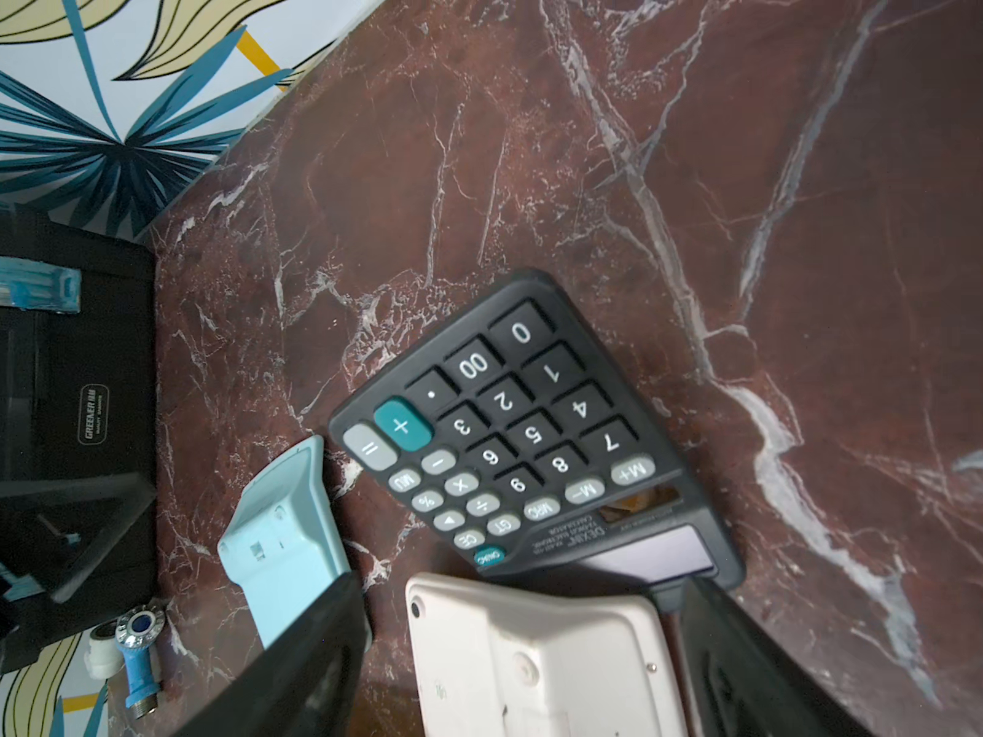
The arm's lateral step to align the jaws with the black calculator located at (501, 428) is 0.8 centimetres left.
The z-distance from the camera to the black calculator is 16.1 centimetres.
